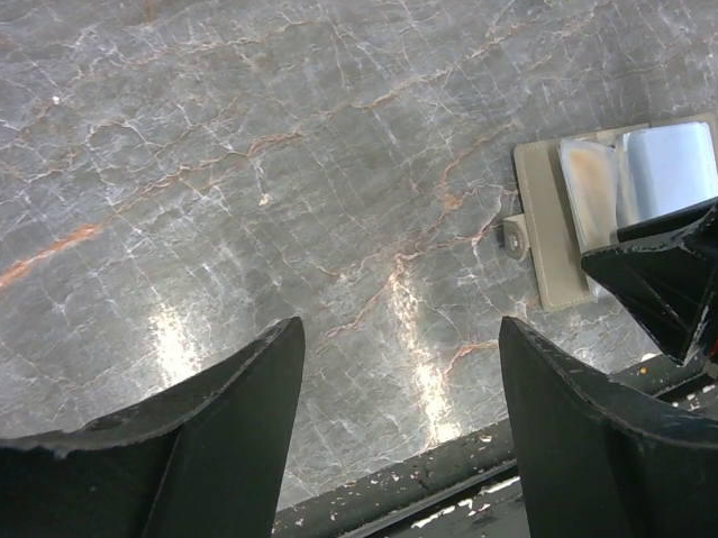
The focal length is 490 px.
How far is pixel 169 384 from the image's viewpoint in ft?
0.831

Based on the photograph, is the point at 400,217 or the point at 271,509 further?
the point at 400,217

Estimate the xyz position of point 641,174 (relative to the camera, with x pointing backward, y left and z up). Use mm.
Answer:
(-297, -182, 61)

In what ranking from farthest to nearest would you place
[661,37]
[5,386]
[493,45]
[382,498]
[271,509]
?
[661,37], [493,45], [382,498], [5,386], [271,509]

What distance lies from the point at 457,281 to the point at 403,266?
0.113 ft

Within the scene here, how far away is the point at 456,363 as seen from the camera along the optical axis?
0.282 metres

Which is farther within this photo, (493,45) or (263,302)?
(493,45)

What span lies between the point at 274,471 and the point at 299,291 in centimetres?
15.4

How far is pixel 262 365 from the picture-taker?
0.108 meters

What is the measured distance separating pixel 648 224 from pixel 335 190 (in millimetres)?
173

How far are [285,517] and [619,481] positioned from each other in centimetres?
23.5

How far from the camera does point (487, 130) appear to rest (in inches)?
11.52

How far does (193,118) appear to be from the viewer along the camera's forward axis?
26.1 centimetres

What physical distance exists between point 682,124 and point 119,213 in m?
0.350

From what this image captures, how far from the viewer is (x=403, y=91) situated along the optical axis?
28.3 cm

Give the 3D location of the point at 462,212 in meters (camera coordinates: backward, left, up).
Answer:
(-0.287, -0.062, 0.034)

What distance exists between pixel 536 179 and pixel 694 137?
0.123 metres

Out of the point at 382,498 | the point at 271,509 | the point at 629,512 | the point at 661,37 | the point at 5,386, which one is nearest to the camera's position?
the point at 629,512

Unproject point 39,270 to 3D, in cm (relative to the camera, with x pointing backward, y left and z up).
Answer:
(-24.5, 15.0, 0.0)

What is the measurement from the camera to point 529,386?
0.113 meters

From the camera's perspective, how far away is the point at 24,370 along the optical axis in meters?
0.242

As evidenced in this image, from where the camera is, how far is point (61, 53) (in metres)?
0.251

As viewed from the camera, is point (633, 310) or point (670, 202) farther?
point (670, 202)
